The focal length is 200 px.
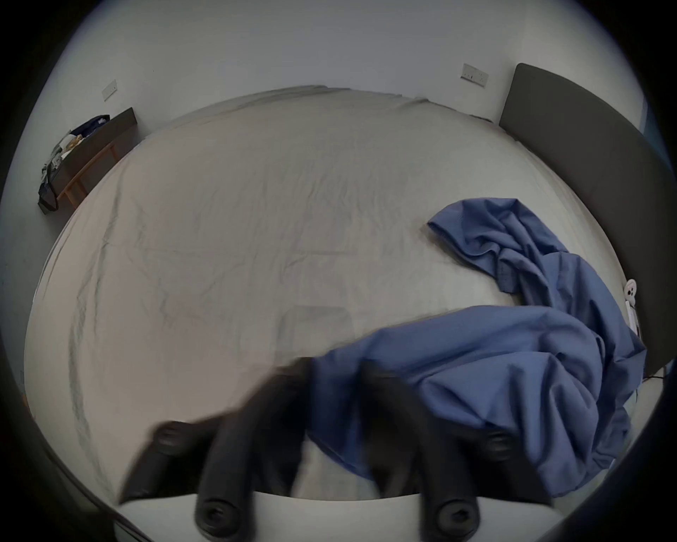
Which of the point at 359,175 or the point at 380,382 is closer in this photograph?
the point at 380,382

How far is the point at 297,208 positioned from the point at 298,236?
0.037 meters

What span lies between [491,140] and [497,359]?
733 mm

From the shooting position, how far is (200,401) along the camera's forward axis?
92 mm

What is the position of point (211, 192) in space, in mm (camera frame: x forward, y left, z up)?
(205, 158, 99)

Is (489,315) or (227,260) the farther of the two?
(227,260)

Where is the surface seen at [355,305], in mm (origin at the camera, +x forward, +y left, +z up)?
(135, -11, -22)

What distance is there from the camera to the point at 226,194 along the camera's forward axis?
20.1 centimetres

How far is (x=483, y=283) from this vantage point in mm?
147

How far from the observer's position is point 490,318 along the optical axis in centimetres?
11.6

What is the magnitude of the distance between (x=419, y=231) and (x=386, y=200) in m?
0.049

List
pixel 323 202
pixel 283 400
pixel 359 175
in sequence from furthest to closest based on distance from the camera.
pixel 359 175 > pixel 323 202 > pixel 283 400

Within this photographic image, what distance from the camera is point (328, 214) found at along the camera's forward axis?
0.596ft

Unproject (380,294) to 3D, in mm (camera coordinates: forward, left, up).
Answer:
(140, -30, -16)

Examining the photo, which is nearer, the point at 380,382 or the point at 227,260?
the point at 380,382

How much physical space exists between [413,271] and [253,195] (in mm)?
180

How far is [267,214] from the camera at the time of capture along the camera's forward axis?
18.1cm

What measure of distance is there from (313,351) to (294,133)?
35.8 centimetres

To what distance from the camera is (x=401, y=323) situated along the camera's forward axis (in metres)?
0.128

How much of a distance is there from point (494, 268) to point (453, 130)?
1.637 feet

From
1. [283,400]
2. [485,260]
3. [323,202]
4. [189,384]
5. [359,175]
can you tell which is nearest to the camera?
[283,400]

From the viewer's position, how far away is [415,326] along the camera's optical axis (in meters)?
0.120

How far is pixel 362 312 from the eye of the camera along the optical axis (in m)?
0.132
